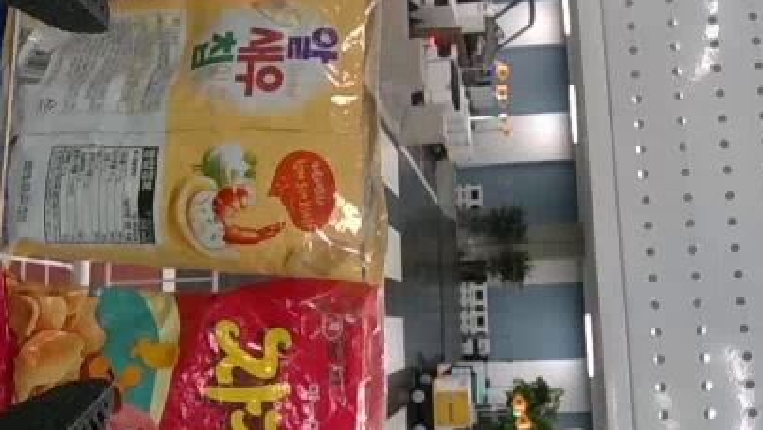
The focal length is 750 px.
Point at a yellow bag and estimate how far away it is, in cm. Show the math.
Pixel: (192, 131)
Edges: (14, 129), (377, 129)
Apparent size = 377 - 14 = 363 px
Actual size ≈ 20.9 cm
Depth = focal length · actual size / apparent size = 750 · 20.9 / 363 = 43.2 cm
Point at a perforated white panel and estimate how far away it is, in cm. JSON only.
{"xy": [754, 209], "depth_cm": 44.6}
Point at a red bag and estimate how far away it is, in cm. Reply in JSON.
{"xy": [212, 425], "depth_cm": 40.3}
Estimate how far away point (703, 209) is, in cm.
45.0
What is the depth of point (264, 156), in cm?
41.9
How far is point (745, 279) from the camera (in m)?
0.440
